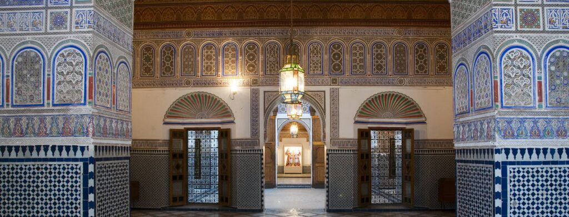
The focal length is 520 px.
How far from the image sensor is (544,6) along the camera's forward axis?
11.4 feet

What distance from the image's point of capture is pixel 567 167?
134 inches

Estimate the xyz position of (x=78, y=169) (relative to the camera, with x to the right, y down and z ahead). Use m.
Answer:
(-1.40, 0.42, 3.52)

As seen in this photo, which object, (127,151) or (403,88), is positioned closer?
(127,151)

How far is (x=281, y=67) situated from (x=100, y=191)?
4.74 meters

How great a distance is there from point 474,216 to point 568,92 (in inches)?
42.0

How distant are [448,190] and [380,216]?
1139mm

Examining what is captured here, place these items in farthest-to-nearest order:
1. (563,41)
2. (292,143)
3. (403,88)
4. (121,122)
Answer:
(292,143) > (403,88) > (121,122) > (563,41)

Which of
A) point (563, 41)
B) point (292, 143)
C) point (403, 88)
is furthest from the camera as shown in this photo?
point (292, 143)

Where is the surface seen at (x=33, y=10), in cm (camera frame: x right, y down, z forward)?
(-177, -69, 364)

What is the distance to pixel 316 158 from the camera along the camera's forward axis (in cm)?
1228

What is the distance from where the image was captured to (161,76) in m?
8.16

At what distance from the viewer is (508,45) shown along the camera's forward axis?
3.41 m

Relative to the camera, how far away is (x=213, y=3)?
8.05m

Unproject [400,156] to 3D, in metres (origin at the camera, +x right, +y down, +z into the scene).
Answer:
(1.95, 0.80, 8.63)

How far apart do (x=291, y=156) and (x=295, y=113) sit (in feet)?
24.6

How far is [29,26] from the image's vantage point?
3.64 m

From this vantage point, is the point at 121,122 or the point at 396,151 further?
the point at 396,151

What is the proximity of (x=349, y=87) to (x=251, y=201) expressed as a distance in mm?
2313

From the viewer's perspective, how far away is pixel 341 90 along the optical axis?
314 inches

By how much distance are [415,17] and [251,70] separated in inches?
106

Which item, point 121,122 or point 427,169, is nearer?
point 121,122

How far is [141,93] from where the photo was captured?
822 centimetres
